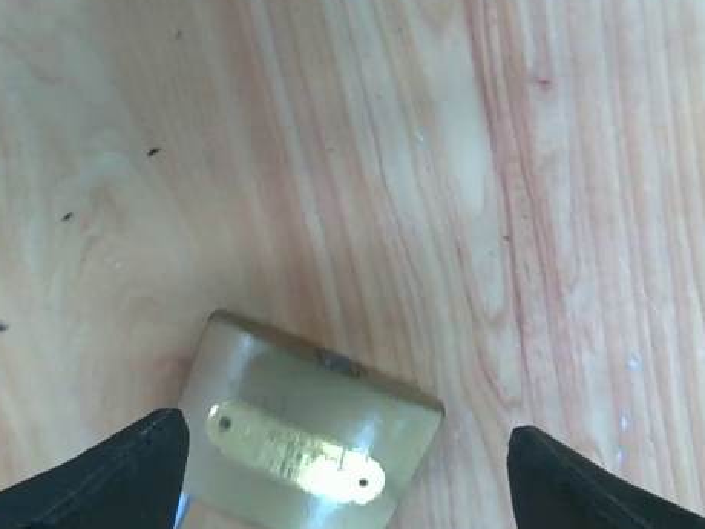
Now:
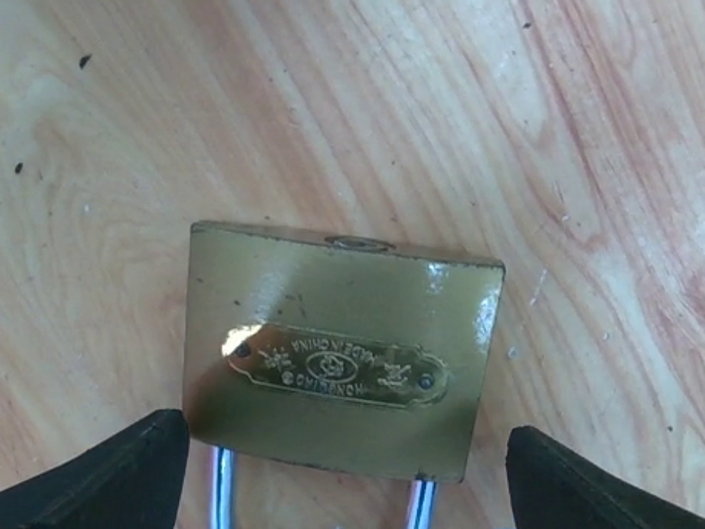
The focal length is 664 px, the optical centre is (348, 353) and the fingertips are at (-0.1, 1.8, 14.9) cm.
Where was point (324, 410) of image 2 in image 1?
[277, 484]
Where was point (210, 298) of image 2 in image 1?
[211, 373]
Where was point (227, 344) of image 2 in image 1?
[215, 413]
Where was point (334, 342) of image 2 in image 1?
[301, 436]
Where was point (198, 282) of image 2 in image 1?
[205, 358]
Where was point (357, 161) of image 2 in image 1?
[353, 297]
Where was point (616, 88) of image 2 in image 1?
[557, 301]
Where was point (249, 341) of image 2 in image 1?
[233, 416]
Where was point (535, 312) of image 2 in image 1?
[456, 443]
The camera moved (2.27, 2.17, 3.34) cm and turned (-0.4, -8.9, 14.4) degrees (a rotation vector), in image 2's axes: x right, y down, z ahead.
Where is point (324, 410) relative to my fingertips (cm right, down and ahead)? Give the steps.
Same point in image 1: (277, 484)
Lens distortion: small
Without the rotation = (277, 484) rotated by (0.4, 8.9, -14.4) degrees = (414, 480)
Disparity in x = 414 − 324 = 90 px
Pixels from centre = 414 − 348 = 66 px
Depth = (focal length × move right − pixels from centre × move ahead) / disparity = (664 × 2.27 − 66 × 3.34) / 90 = (1507.28 − 220.44) / 90 = 1286.84 / 90 = 14.3 cm
Right of the camera = (x − centre x) × depth / focal length = (324 − 348) × 14.3 / 664 = -0.5 cm
Down from the camera = (y − centre y) × depth / focal length = (410 − 353) × 14.3 / 664 = 1.2 cm
From the fingertips = (right, down, depth) − fingertips = (-0.5, 1.2, 14.3) − (-0.1, 1.8, 14.9) = (-0.4, -0.6, -0.6) cm
Between the fingers? yes
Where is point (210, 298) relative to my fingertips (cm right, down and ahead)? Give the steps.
Same point in image 1: (211, 373)
Lens distortion: small
Without the rotation = (211, 373) rotated by (0.4, 8.9, -14.4) degrees = (323, 388)
Disparity in x = 323 − 210 = 113 px
Pixels from centre = 323 − 348 = -25 px
Depth = (focal length × move right − pixels from centre × move ahead) / disparity = (664 × 2.27 − (-25) × 3.34) / 113 = (1507.28 − (-83.5)) / 113 = 1590.78 / 113 = 14.1 cm
Right of the camera = (x − centre x) × depth / focal length = (210 − 348) × 14.1 / 664 = -2.9 cm
Down from the camera = (y − centre y) × depth / focal length = (298 − 353) × 14.1 / 664 = -1.2 cm
From the fingertips = (right, down, depth) − fingertips = (-2.9, -1.2, 14.1) − (-0.1, 1.8, 14.9) = (-2.8, -3.0, -0.8) cm
Between the fingers? no
